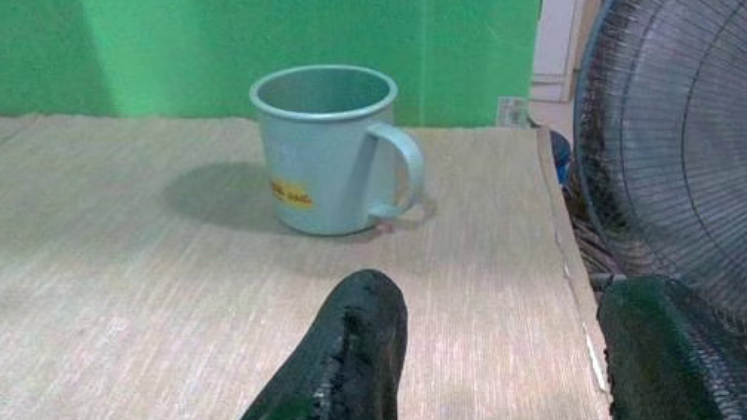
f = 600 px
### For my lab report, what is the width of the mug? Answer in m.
0.081 m wide.

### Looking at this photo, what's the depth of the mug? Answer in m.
Roughly 0.319 m from the viewpoint.

